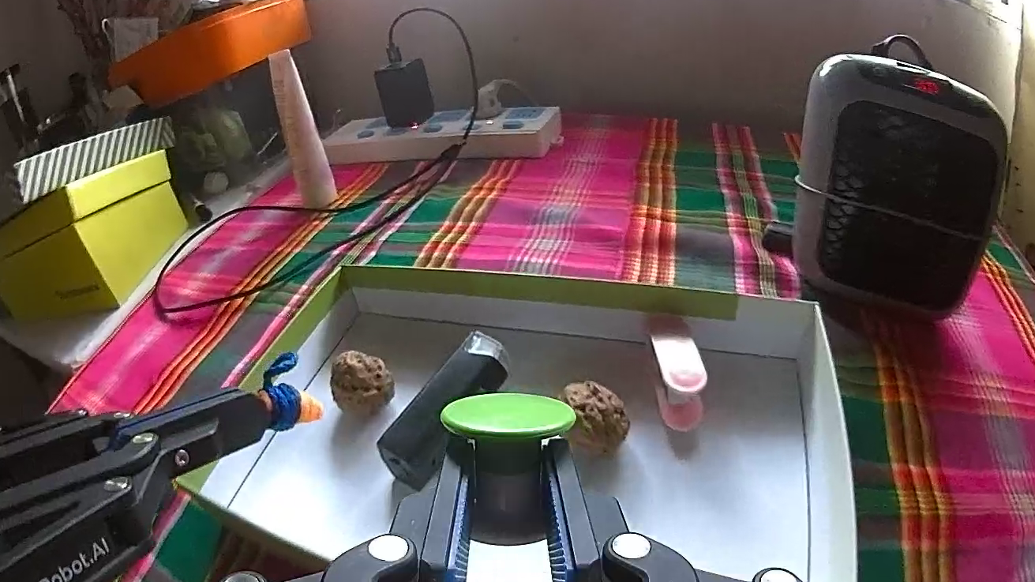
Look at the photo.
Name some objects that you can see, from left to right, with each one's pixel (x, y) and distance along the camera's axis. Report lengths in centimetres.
- walnut: [361, 383], 20.2 cm
- black power adapter: [403, 86], 43.4 cm
- white power strip: [516, 132], 40.2 cm
- walnut: [602, 423], 17.3 cm
- pink clip: [683, 375], 17.8 cm

